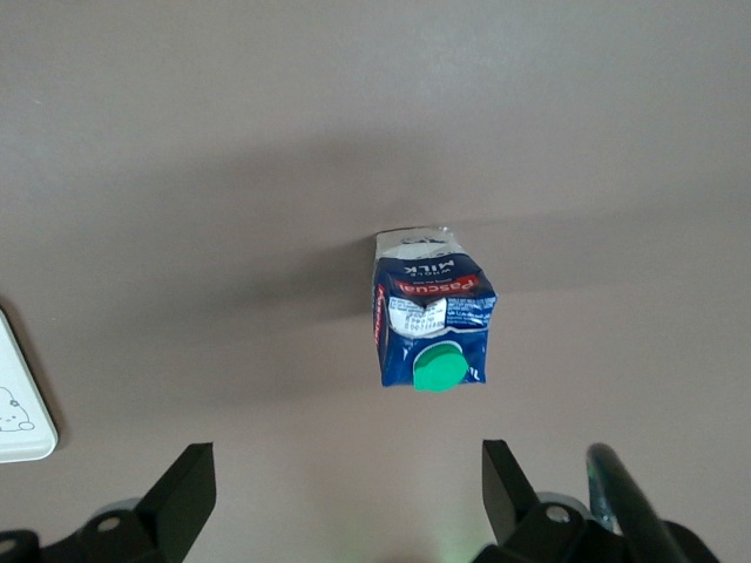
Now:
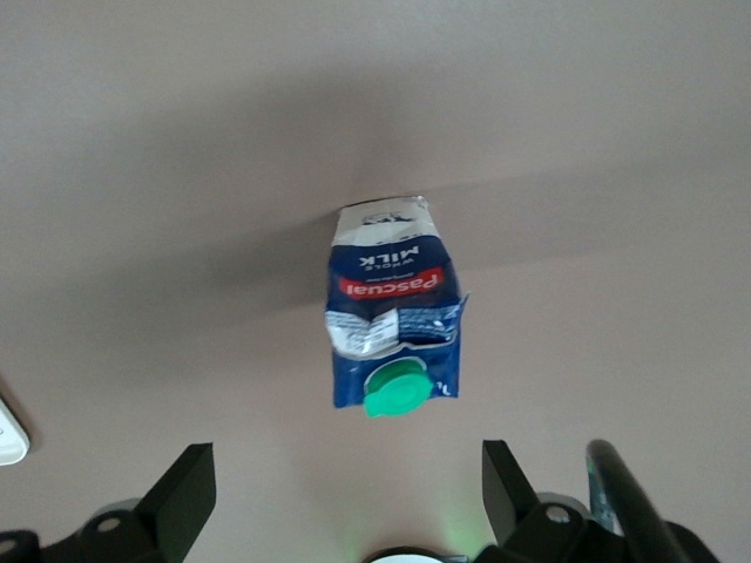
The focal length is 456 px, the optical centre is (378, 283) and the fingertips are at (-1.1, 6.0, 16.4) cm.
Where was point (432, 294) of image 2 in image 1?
[471, 292]
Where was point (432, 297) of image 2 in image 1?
[471, 293]
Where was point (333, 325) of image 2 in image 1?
[395, 308]
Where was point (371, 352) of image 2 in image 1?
[423, 332]
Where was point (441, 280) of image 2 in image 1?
[477, 283]
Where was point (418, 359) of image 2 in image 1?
[457, 345]
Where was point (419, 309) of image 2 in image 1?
[463, 299]
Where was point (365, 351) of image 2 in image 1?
[419, 331]
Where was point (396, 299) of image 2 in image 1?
[441, 294]
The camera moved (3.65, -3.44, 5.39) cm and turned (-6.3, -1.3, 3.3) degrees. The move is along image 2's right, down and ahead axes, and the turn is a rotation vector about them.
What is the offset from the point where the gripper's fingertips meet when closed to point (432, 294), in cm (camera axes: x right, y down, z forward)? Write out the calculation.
Same point in image 1: (471, 292)
Lens distortion: small
With the camera's turn undone = (471, 292) rotated by (6.3, 1.3, -3.3) degrees = (481, 236)
Parallax in y = 236 - 294 = -58 px
Pixels from centre = 236 - 283 = -47 px
Depth = (focal length * move down - pixels from centre * move ahead) / parallax = (456 * (-3.44) - (-47) * 5.39) / (-58) = (-1568.64 - (-253.33)) / (-58) = -1315.31 / (-58) = 22.7 cm
Right of the camera = (x - centre x) * depth / focal length = (432 - 378) * 22.7 / 456 = 2.7 cm
Down from the camera = (y - centre y) * depth / focal length = (294 - 283) * 22.7 / 456 = 0.5 cm
From the fingertips = (right, down, depth) - fingertips = (2.7, 0.5, 22.7) - (-1.1, 6.0, 16.4) = (3.8, -5.5, 6.3) cm
Would the fingertips close on that exact spot? no
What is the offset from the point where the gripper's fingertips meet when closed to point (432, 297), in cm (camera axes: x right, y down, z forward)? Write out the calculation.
Same point in image 1: (471, 293)
Lens distortion: small
With the camera's turn undone = (471, 293) rotated by (6.3, 1.3, -3.3) degrees = (481, 237)
Parallax in y = 237 - 297 = -60 px
Pixels from centre = 237 - 283 = -46 px
Depth = (focal length * move down - pixels from centre * move ahead) / parallax = (456 * (-3.44) - (-46) * 5.39) / (-60) = (-1568.64 - (-247.94)) / (-60) = -1320.7 / (-60) = 22.0 cm
Right of the camera = (x - centre x) * depth / focal length = (432 - 378) * 22.0 / 456 = 2.6 cm
Down from the camera = (y - centre y) * depth / focal length = (297 - 283) * 22.0 / 456 = 0.7 cm
From the fingertips = (right, down, depth) - fingertips = (2.6, 0.7, 22.0) - (-1.1, 6.0, 16.4) = (3.7, -5.3, 5.6) cm
Would the fingertips close on that exact spot? no
